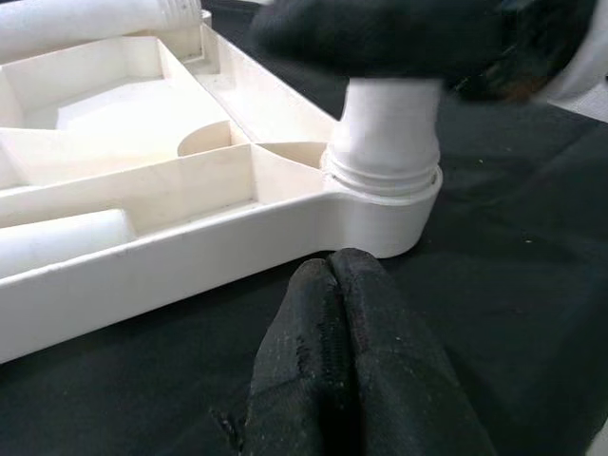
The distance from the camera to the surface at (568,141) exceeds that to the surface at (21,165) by 10.9 centimeters.
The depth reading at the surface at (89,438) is 12.3 centimeters.
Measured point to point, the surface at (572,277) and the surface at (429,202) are 8.1 centimeters apart.
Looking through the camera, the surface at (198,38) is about 35.4 centimeters away.
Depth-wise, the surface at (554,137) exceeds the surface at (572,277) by 11.7 centimeters.
